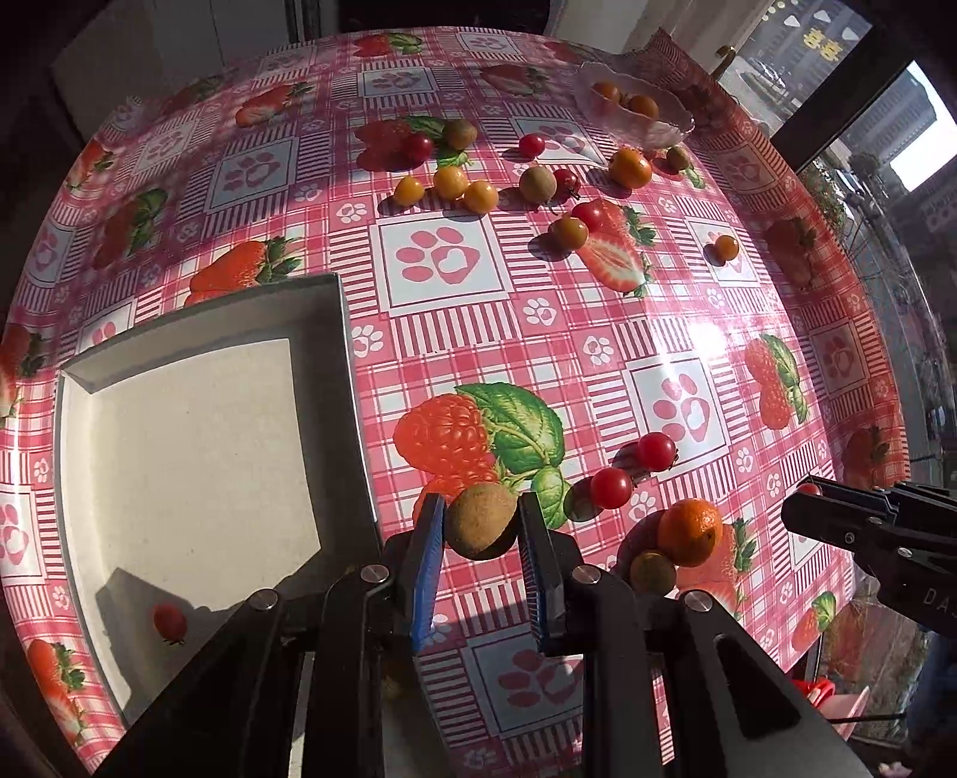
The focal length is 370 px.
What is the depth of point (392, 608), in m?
0.072
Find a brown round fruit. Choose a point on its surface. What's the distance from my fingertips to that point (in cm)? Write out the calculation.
Where the fingertips would meet: pixel (480, 504), depth ≈ 13.1 cm
Brown round fruit: pixel (481, 521), depth ≈ 10.8 cm
Ahead = object depth - fingertip depth = 10.8 - 13.1 = -2.3 cm
Right of the fingertips ≈ 0.0 cm
Down from the fingertips ≈ 0.0 cm
Straight-line distance = √(ahead² + right² + down²) = √((-2.3)² + 0.0² + 0.0²) = 2.3 cm
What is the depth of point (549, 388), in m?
0.198
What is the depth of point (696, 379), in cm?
21.8
